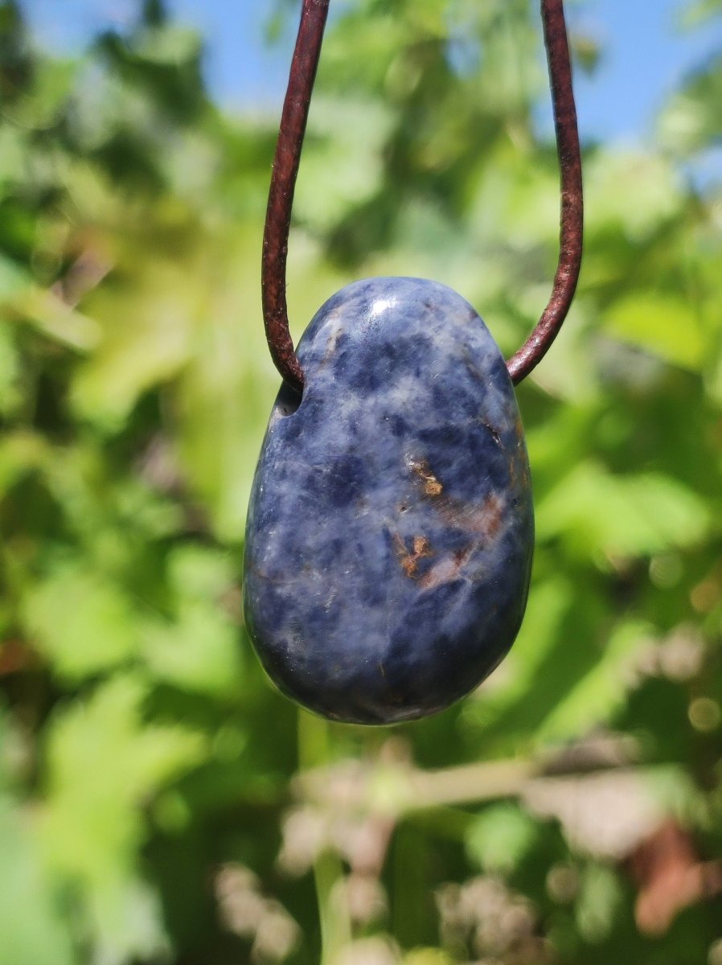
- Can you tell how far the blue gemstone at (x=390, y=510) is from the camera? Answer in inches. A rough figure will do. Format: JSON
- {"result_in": 4}
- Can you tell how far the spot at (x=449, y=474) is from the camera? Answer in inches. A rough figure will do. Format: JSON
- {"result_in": 4}
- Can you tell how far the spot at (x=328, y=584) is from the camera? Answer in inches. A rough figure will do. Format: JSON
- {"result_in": 4}
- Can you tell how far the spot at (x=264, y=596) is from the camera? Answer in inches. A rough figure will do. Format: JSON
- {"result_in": 4}
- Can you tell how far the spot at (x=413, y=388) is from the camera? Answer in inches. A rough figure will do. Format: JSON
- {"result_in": 4}
